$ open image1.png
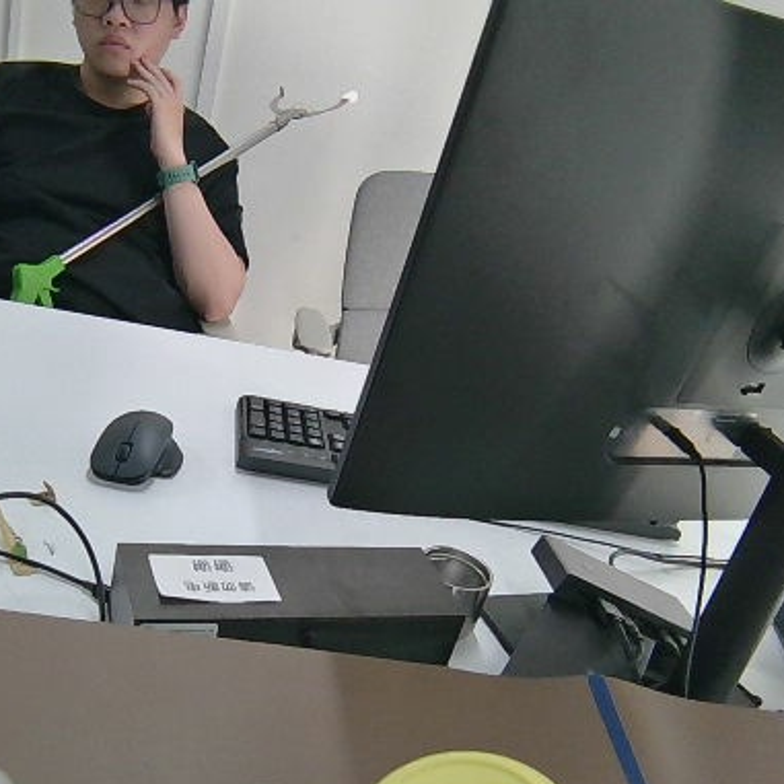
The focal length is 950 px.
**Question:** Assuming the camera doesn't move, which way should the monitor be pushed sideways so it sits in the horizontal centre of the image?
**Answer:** left

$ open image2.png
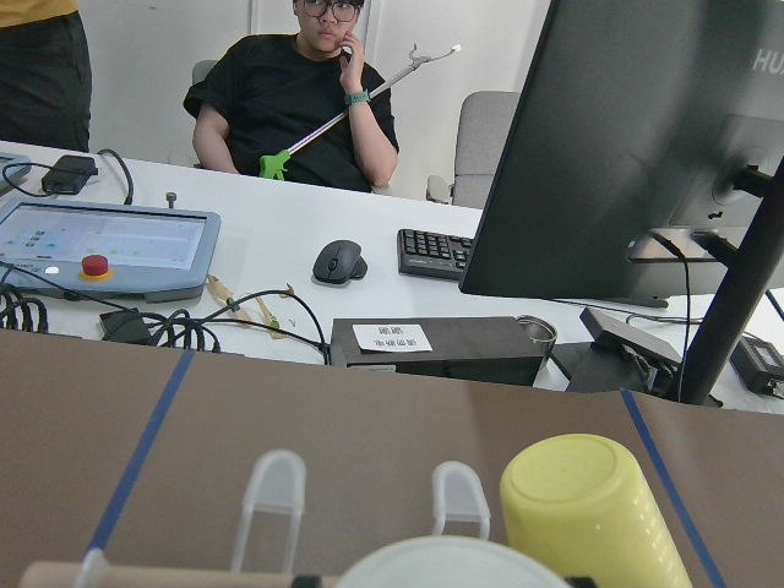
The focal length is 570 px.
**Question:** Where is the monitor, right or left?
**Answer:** right

